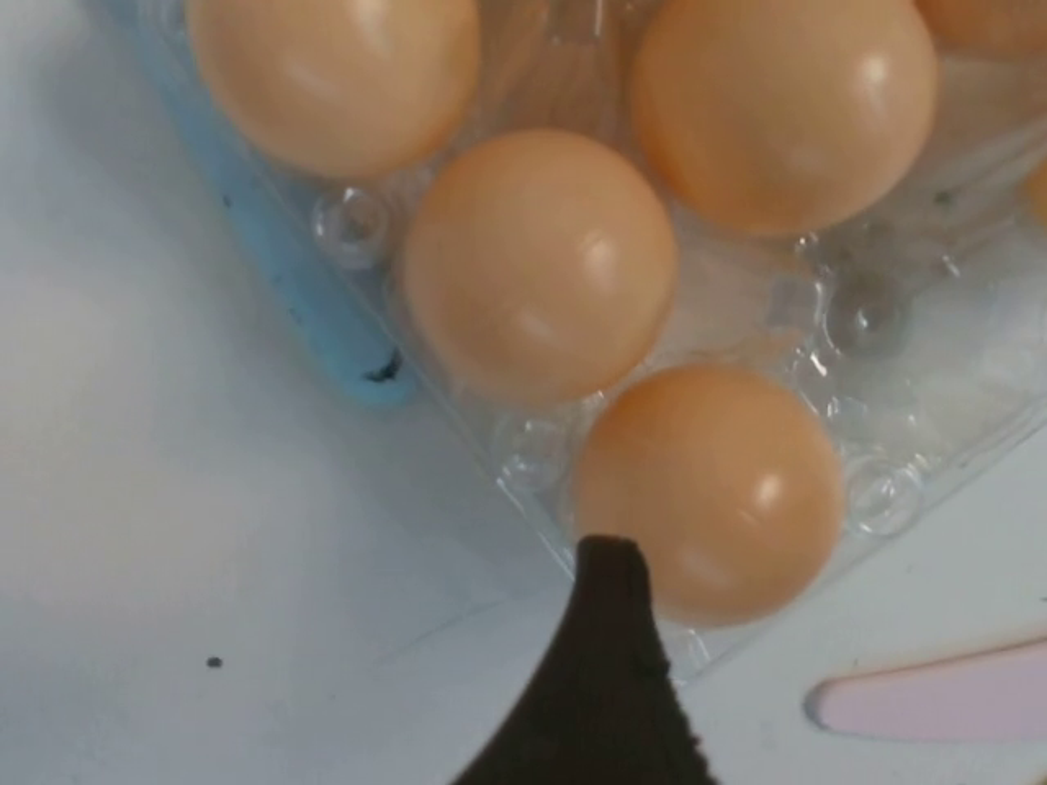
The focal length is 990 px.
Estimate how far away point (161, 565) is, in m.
0.220
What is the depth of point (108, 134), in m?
0.206
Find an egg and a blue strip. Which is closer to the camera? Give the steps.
Egg: at (709, 493), depth ≈ 14.8 cm
Blue strip: at (303, 303), depth ≈ 20.0 cm
Depths: 14.8 < 20.0
Closer: egg
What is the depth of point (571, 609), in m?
0.095
